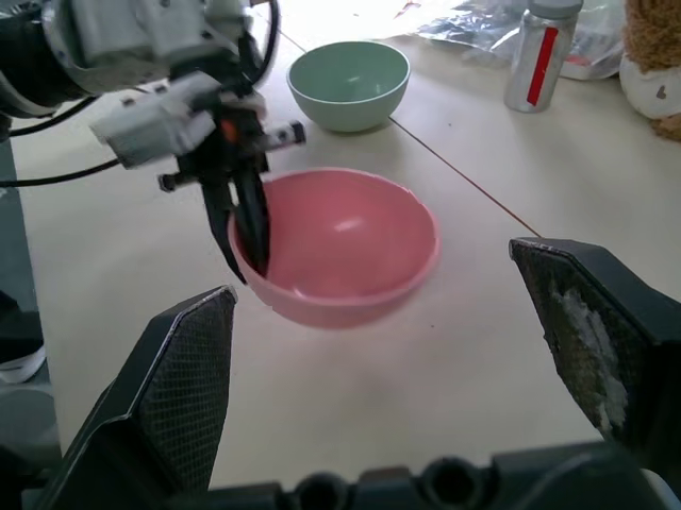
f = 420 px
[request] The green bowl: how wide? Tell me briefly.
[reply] The width of the green bowl is 12.8 cm.
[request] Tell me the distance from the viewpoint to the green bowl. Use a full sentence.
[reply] By my estimate, the green bowl is 49.9 cm from the camera.
